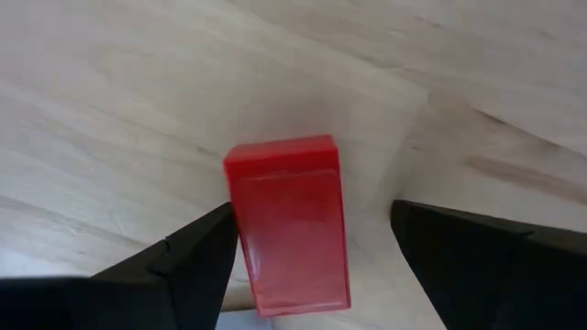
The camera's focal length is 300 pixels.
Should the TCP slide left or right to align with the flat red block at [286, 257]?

left

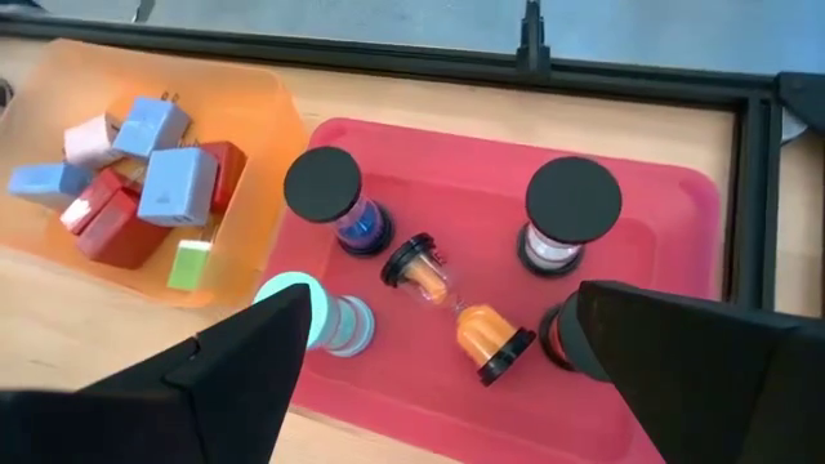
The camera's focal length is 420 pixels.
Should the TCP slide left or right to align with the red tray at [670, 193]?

right

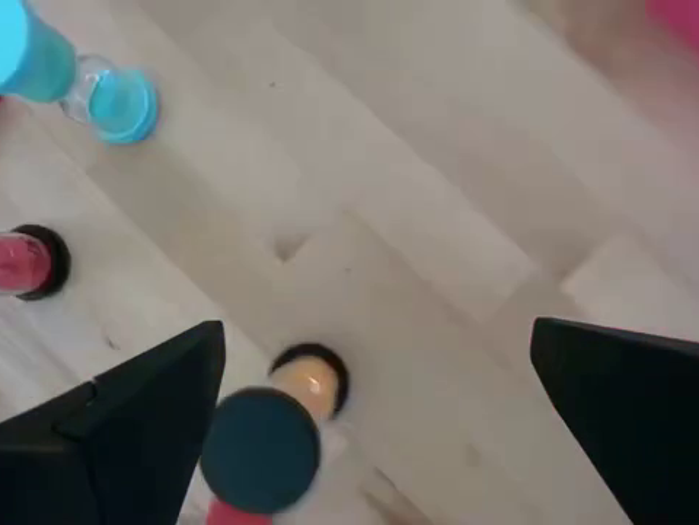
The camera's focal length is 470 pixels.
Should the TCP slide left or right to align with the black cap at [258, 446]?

left

